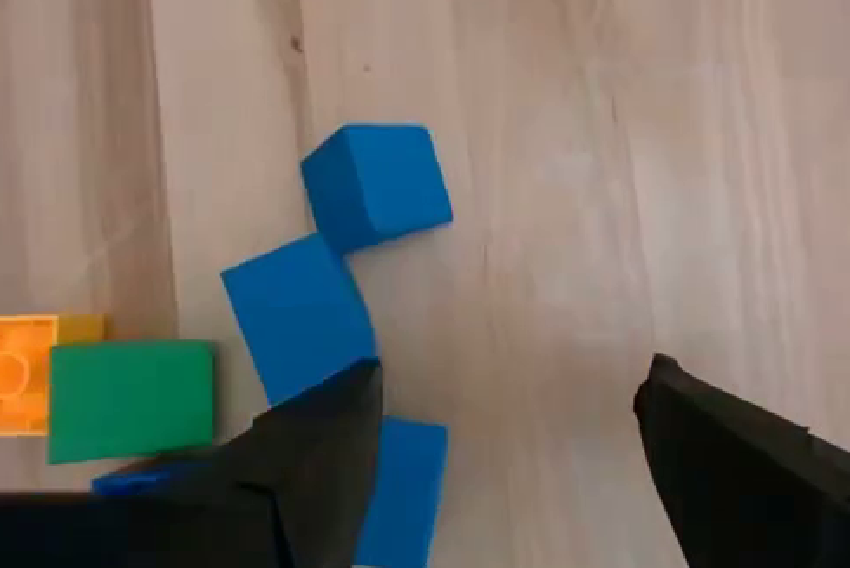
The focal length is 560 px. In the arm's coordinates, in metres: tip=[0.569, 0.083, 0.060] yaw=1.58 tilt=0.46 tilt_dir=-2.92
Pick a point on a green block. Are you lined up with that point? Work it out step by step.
Green block: pixel (132, 402)
Going straight down, the gripper lands at: (518, 362)
Offset right in the image ≈ -0.098 m
Offset up in the image ≈ -0.009 m
Image right, in the arm's axes = (cos(yaw), sin(yaw)) = (cos(1.58), sin(1.58)) = (-0.009, 1.000)
Image up, in the arm's axes = (-sin(yaw), cos(yaw)) = (-1.000, -0.009)
Move = offset right · image right + offset up · image up = -0.098 · (-0.009, 1.000) + (-0.009) · (-1.000, -0.009) = (0.010, -0.098) m
Target = tip + move = (0.569, 0.083) + (0.010, -0.098) = (0.579, -0.015) m
Length of the move = √(0.010² + (-0.098)²) = 0.099 m
Lined up (within 0.02 m)? 0.099 ≥ 0.02, so no
